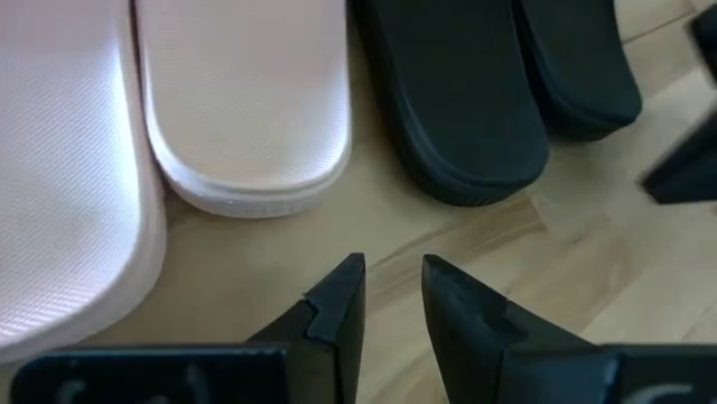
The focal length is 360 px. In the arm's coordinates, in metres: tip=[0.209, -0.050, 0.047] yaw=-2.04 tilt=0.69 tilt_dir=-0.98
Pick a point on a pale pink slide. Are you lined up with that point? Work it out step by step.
Pale pink slide: pixel (81, 191)
Spot straight below the gripper: (356, 274)
Offset right in the picture ~ -0.093 m
Offset up in the picture ~ 0.025 m
Picture right, in the arm's axes = (cos(yaw), sin(yaw)) = (cos(-2.04), sin(-2.04)) = (-0.452, -0.892)
Picture up, in the arm's axes = (-sin(yaw), cos(yaw)) = (0.892, -0.452)
Move = offset right * picture right + offset up * picture up = -0.093 * (-0.452, -0.892) + 0.025 * (0.892, -0.452) = (0.064, 0.072) m
New position = tip + move = (0.209, -0.050) + (0.064, 0.072) = (0.273, 0.022) m
Length of the move = sqrt(0.064**2 + 0.072**2) = 0.096 m
Lined up (within 0.02 m)? 0.096 >= 0.02, so no
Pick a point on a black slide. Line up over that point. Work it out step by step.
Black slide: pixel (441, 46)
Spot straight below the gripper: (356, 274)
Offset right in the picture ~ 0.049 m
Offset up in the picture ~ 0.118 m
Picture right, in the arm's axes = (cos(yaw), sin(yaw)) = (cos(-2.04), sin(-2.04)) = (-0.452, -0.892)
Picture up, in the arm's axes = (-sin(yaw), cos(yaw)) = (0.892, -0.452)
Move = offset right * picture right + offset up * picture up = 0.049 * (-0.452, -0.892) + 0.118 * (0.892, -0.452) = (0.083, -0.097) m
New position = tip + move = (0.209, -0.050) + (0.083, -0.097) = (0.292, -0.147) m
Length of the move = sqrt(0.083**2 + (-0.097)**2) = 0.128 m
Already lined up (within 0.02 m)? 0.128 >= 0.02, so no
